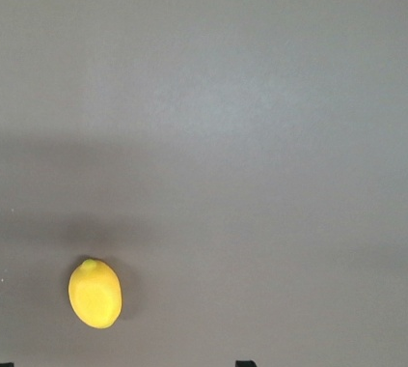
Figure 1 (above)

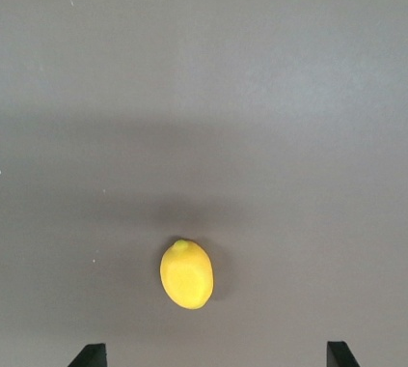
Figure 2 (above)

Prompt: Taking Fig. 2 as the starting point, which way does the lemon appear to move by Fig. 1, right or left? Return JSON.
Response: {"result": "left"}

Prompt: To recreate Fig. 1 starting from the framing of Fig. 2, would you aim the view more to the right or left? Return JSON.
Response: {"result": "right"}

